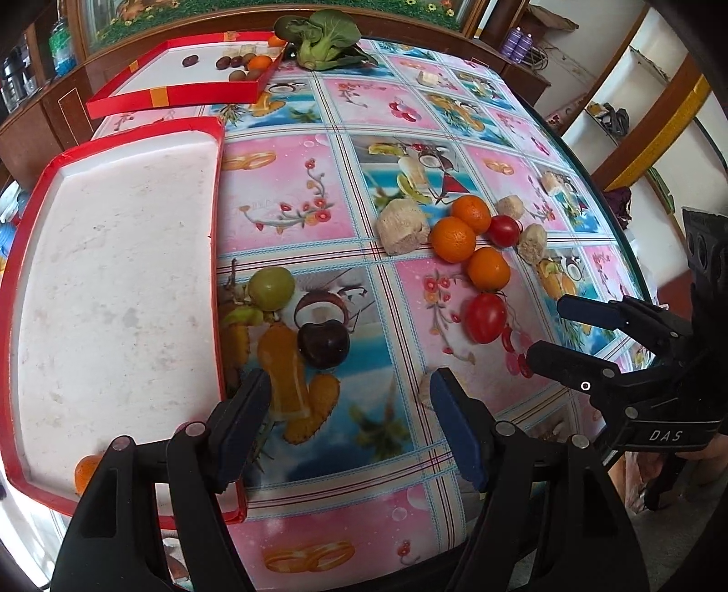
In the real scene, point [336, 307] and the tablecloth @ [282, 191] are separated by 10 cm, point to point.
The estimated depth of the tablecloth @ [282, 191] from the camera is 21 cm.
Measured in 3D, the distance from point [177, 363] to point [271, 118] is 25 cm.
